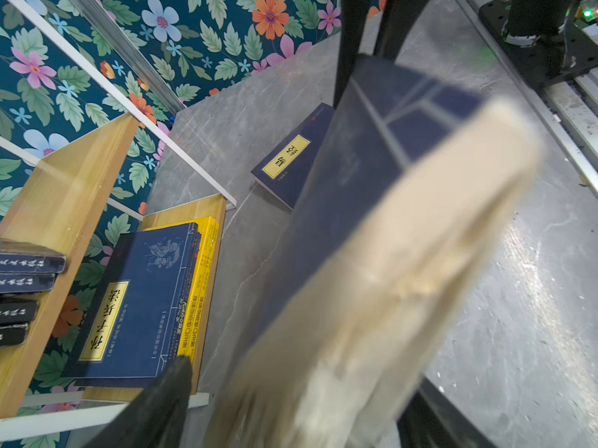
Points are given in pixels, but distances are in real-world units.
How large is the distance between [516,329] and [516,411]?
64mm

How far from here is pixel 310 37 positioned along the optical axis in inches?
25.69

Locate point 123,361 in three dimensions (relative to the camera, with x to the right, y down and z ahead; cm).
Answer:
(-19.9, 14.5, 27.7)

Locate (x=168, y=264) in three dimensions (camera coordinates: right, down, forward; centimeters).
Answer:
(-17.7, 5.1, 33.3)

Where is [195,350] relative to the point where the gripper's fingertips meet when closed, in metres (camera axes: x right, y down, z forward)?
(-0.128, 0.098, 0.220)

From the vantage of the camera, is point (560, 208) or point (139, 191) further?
point (139, 191)

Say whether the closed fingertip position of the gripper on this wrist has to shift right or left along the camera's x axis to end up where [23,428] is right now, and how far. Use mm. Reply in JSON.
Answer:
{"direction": "left", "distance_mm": 180}

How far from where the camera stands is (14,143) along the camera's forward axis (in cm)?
41.5

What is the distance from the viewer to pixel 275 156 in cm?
44.3

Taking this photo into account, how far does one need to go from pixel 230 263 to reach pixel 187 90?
0.602 meters

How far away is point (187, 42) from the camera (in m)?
0.650

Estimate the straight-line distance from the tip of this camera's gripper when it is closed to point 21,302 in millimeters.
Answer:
213

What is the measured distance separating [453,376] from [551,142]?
272mm

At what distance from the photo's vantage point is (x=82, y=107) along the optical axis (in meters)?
0.533

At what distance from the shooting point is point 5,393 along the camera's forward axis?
159mm

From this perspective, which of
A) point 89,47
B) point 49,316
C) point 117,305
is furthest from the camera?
point 89,47

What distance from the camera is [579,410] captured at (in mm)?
203

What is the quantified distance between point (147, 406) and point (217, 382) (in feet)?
0.988

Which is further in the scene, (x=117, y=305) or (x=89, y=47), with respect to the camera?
(x=89, y=47)

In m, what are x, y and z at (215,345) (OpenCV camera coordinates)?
(-0.118, 0.160, 0.348)

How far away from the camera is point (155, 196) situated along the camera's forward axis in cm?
58.3

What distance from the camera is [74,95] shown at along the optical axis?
52.2 cm

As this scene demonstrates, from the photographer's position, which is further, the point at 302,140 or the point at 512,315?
the point at 302,140

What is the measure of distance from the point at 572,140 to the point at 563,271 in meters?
0.149

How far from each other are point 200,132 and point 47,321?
535mm

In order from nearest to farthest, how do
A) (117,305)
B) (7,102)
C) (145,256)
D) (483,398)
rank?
1. (483,398)
2. (117,305)
3. (145,256)
4. (7,102)

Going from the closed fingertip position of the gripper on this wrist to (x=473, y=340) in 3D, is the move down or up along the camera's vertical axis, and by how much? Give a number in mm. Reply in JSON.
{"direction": "down", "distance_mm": 54}
